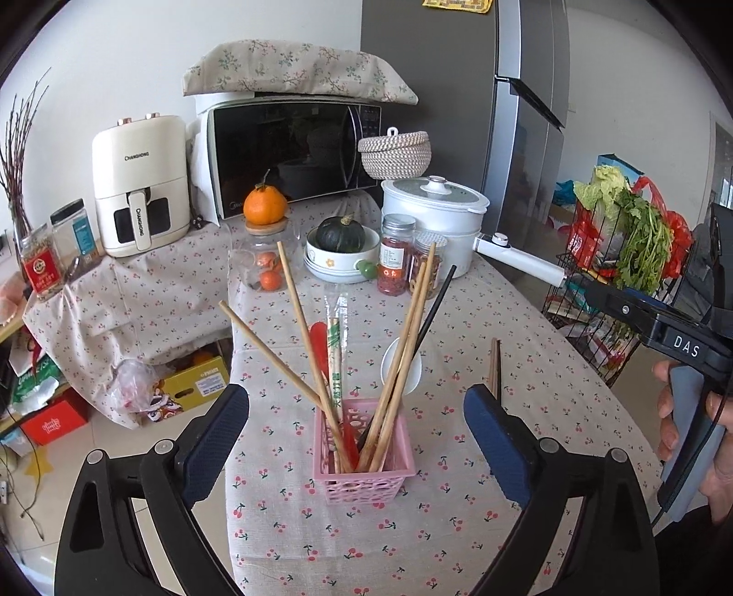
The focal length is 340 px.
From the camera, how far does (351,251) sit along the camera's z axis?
0.552 metres

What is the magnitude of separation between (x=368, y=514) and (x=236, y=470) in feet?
0.513

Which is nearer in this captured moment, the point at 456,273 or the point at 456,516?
the point at 456,516

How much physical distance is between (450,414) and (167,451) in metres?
0.350

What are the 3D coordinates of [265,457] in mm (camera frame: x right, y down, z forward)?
(-107, 172, 284)

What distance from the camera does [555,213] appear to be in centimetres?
216.9

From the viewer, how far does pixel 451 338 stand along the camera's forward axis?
0.464 metres

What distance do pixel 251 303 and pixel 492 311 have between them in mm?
475

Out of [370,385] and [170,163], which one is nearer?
[370,385]

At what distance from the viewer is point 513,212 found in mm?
773

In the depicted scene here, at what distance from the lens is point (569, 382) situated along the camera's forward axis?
14.59 inches

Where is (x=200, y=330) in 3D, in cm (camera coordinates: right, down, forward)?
(-38.4, 5.1, 61.1)

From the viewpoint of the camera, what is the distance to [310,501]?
0.808 ft

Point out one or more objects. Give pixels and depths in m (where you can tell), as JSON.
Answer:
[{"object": "pink basket", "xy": [364, 463], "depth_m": 0.234}, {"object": "cherry-print tablecloth", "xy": [458, 527], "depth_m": 0.218}, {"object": "white spoon", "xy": [413, 378]}, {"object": "red spoon", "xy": [319, 339], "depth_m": 0.233}]

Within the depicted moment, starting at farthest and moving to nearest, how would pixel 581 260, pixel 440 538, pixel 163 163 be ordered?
1. pixel 581 260
2. pixel 163 163
3. pixel 440 538

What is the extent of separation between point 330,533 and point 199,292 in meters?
0.580

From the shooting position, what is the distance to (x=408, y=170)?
569 millimetres

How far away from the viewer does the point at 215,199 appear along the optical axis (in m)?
0.512
